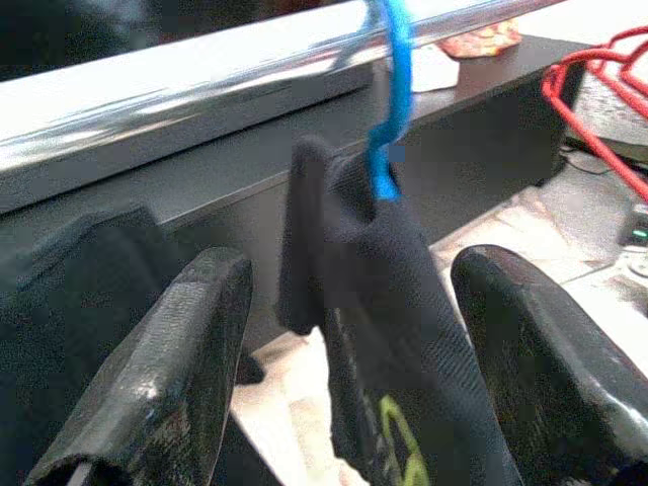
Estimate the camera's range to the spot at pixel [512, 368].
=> 0.073 meters
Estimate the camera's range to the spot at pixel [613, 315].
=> 0.923 meters
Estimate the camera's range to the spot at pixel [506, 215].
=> 1.235 meters
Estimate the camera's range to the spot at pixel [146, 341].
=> 0.063 meters
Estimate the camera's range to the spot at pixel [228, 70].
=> 0.119 meters
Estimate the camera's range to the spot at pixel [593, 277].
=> 0.998 meters
